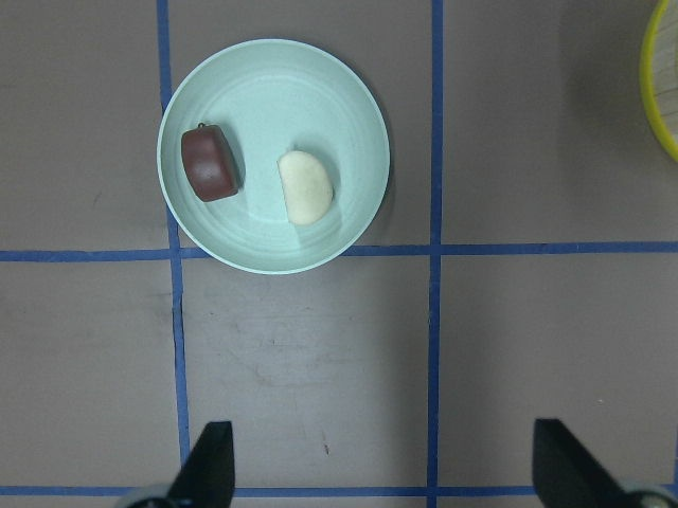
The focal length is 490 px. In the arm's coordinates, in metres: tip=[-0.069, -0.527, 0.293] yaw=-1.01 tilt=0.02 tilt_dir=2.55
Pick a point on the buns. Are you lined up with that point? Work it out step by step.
Buns: pixel (305, 187)
Going straight down, the gripper lands at: (362, 280)
Offset right in the image ≈ -0.048 m
Offset up in the image ≈ 0.086 m
Image right, in the arm's axes = (cos(yaw), sin(yaw)) = (cos(-1.01), sin(-1.01)) = (0.532, -0.847)
Image up, in the arm's axes = (-sin(yaw), cos(yaw)) = (0.847, 0.532)
Move = offset right × image right + offset up × image up = -0.048 × (0.532, -0.847) + 0.086 × (0.847, 0.532) = (0.047, 0.086) m
New position = tip + move = (-0.069, -0.527) + (0.047, 0.086) = (-0.022, -0.441) m
Length of the move = √(0.047² + 0.086²) = 0.098 m
Lined up (within 0.02 m)? 0.098 ≥ 0.02, so no
